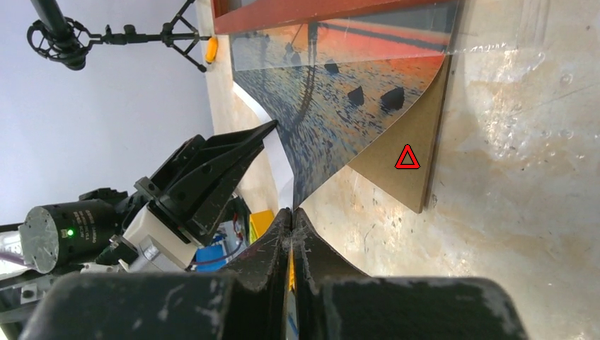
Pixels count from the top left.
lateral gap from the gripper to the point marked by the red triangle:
6 cm right
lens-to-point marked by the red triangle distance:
16 cm
